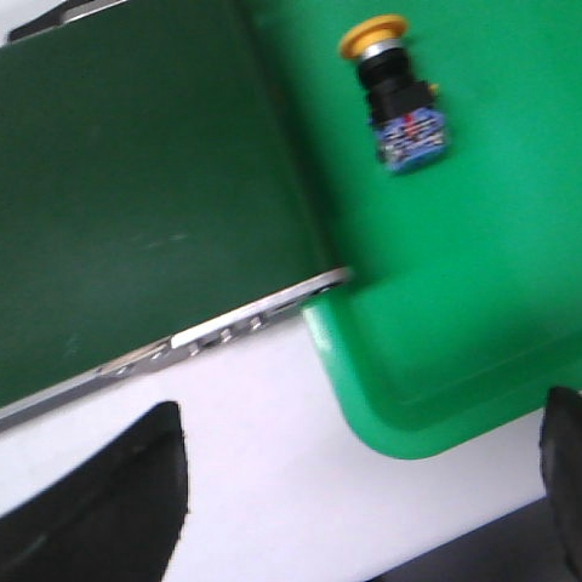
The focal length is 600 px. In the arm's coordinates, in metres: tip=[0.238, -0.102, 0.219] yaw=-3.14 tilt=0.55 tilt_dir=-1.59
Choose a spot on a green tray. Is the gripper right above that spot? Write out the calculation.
Green tray: pixel (571, 245)
Going straight down, the gripper lands at: (366, 412)
Error right in the image ≈ 0.114 m
Error up in the image ≈ 0.087 m
Image right, in the arm's axes = (cos(yaw), sin(yaw)) = (cos(-3.14), sin(-3.14)) = (-1.000, -0.002)
Image up, in the arm's axes = (-sin(yaw), cos(yaw)) = (0.002, -1.000)
Move = error right × image right + error up × image up = 0.114 × (-1.000, -0.002) + 0.087 × (0.002, -1.000) = (-0.114, -0.087) m
Goal = tip + move = (0.238, -0.102) + (-0.114, -0.087) = (0.124, -0.189) m
Length of the move = √((-0.114)² + (-0.087)²) = 0.143 m
Lined up (within 0.02 m)? 0.143 ≥ 0.02, so no
